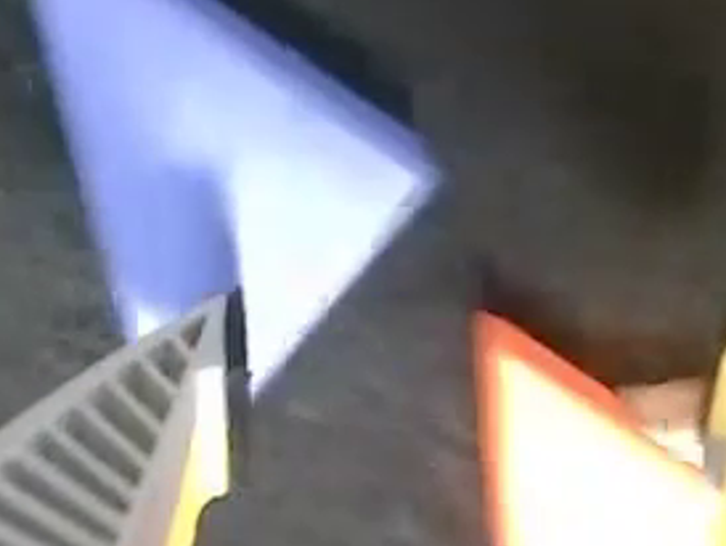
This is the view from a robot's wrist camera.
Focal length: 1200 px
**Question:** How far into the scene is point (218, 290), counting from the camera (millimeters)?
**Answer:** 124 mm.

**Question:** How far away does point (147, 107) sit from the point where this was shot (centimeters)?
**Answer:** 11.2 cm.

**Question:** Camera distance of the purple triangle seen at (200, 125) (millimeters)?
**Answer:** 114 mm.

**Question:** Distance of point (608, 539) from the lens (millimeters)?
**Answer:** 148 mm.

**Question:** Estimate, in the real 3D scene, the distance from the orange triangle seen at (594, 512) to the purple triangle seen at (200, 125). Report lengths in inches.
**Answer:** 2.6 in.

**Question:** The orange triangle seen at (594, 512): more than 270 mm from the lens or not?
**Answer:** Nope.

